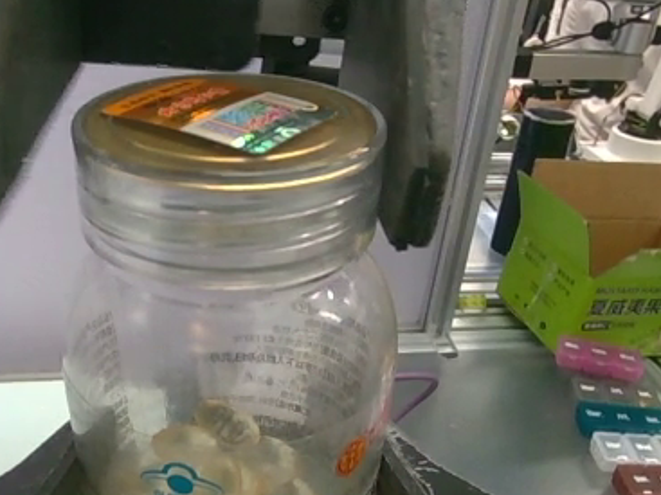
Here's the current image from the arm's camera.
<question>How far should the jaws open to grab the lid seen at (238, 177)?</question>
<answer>Close to 39 mm.</answer>
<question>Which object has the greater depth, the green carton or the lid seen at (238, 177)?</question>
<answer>The more distant is the green carton.</answer>
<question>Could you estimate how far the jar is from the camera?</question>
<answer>About 94 mm.</answer>
